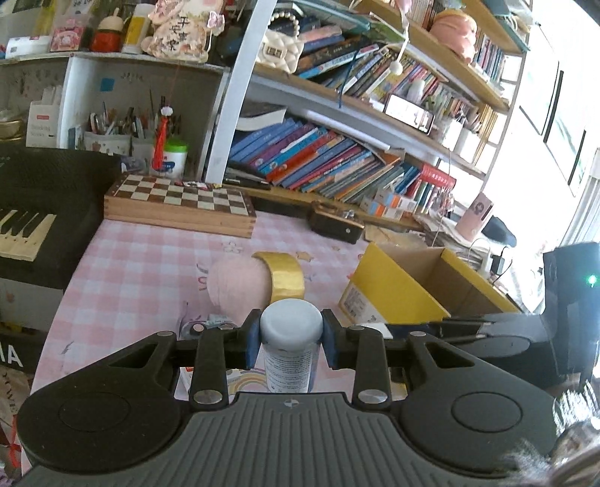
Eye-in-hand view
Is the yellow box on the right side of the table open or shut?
Open
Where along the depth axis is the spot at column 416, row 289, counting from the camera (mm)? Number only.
312
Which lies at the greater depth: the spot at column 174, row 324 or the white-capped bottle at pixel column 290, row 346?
spot at column 174, row 324
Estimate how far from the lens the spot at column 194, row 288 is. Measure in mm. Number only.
361
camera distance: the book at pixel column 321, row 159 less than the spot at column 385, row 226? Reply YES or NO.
YES
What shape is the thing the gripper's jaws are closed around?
Roughly cylindrical
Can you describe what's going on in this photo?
A black two-jawed gripper is holding a small white bottle over a table with a pink and white checked cloth. A chessboard box, a roll of yellowish tape and a yellow box sit on the table. Behind them are shelves crowded with books and knick-knacks, with part of a piano-style keyboard at the left.
